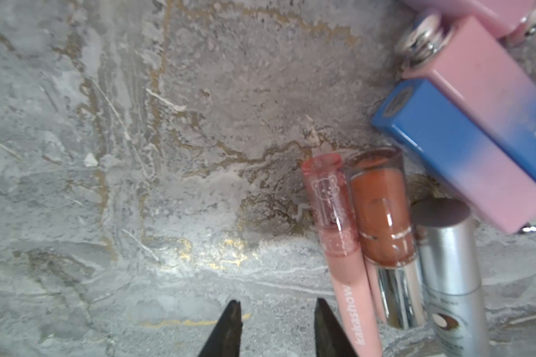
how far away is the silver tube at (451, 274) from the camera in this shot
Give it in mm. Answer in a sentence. The distance between the lens and the silver tube at (451, 274) is 105 mm.
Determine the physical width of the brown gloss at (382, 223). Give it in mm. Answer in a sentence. The physical width of the brown gloss at (382, 223) comes out to 23 mm.
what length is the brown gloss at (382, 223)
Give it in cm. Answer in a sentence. Taking its longest dimension, the brown gloss at (382, 223) measures about 8.3 cm.
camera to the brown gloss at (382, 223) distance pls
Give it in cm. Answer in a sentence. In this image, the depth of the brown gloss at (382, 223) is roughly 9.8 cm.
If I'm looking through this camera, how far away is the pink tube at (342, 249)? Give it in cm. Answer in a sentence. Looking through the camera, the pink tube at (342, 249) is about 10.4 cm away.
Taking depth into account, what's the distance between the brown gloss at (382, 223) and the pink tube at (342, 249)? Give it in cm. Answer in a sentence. Measured in 3D, the distance from the brown gloss at (382, 223) to the pink tube at (342, 249) is 2.0 cm.
